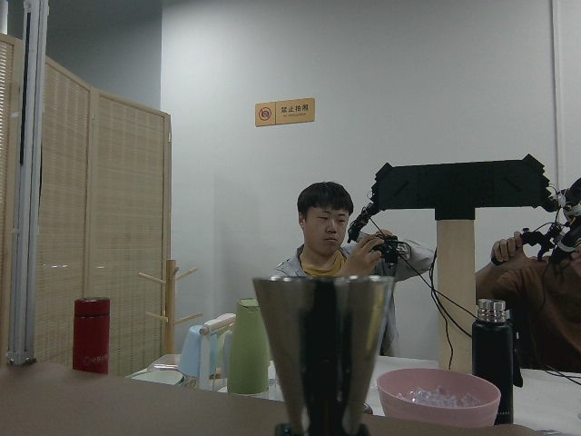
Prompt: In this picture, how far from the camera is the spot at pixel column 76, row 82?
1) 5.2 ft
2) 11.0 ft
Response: 1) 5.2 ft

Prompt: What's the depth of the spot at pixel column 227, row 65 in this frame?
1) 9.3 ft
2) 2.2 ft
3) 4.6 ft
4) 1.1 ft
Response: 1) 9.3 ft

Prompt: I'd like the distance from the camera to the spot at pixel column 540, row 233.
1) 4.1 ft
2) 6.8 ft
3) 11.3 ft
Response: 1) 4.1 ft

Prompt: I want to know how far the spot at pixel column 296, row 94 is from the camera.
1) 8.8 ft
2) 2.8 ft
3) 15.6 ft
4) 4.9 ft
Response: 1) 8.8 ft

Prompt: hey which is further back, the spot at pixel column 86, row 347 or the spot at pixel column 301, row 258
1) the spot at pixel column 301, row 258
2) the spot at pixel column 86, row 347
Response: 1) the spot at pixel column 301, row 258

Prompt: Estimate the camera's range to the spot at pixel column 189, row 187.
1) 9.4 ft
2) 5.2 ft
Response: 1) 9.4 ft

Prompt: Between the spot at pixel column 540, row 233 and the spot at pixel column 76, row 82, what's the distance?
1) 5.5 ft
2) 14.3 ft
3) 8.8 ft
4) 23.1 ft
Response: 1) 5.5 ft

